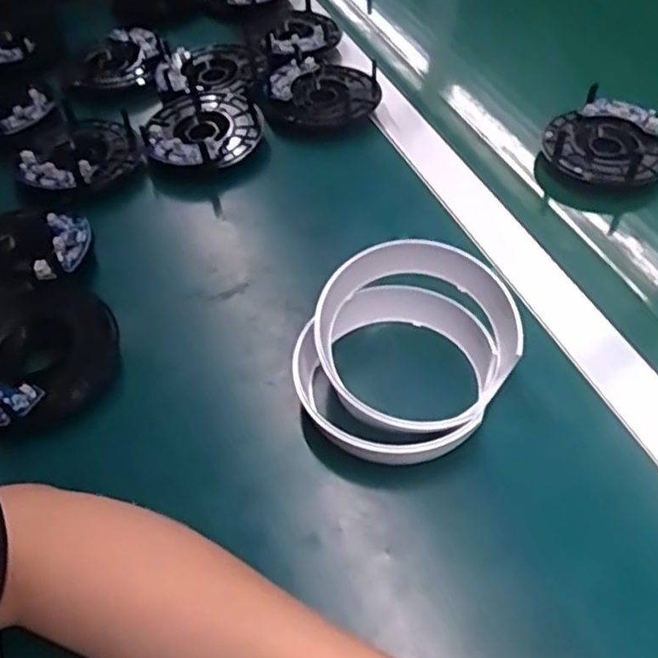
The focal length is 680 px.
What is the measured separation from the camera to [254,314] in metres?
0.46

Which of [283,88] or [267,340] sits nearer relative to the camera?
[267,340]

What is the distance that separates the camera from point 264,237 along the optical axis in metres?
0.52

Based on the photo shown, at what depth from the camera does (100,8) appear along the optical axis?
2.522 feet

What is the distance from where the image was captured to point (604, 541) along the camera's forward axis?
1.123 ft

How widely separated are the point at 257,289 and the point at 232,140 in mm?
154

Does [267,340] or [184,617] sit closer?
[184,617]

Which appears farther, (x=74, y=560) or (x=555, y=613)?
(x=555, y=613)

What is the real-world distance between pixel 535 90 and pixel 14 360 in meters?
1.00

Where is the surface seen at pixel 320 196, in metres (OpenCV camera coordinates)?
(-0.006, -0.105, 0.538)

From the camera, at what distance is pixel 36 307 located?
0.44m

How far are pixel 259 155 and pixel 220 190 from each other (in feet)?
0.15

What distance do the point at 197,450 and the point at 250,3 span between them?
1.666ft

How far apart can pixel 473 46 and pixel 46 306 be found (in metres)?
1.03

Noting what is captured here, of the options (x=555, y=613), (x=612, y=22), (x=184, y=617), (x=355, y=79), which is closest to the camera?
(x=184, y=617)

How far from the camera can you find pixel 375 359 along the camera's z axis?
44.7 centimetres

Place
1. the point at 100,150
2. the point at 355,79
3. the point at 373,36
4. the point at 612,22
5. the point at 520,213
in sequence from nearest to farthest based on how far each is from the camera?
the point at 520,213
the point at 100,150
the point at 355,79
the point at 373,36
the point at 612,22

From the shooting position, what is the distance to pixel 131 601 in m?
0.29

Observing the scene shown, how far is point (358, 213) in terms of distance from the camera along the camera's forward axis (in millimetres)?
514

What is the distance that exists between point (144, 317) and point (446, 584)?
25.2 centimetres

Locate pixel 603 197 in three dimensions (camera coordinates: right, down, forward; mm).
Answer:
(214, -102, 525)

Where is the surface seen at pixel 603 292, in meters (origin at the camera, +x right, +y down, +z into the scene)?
(0.192, -0.026, 0.474)

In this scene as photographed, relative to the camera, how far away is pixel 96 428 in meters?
0.39
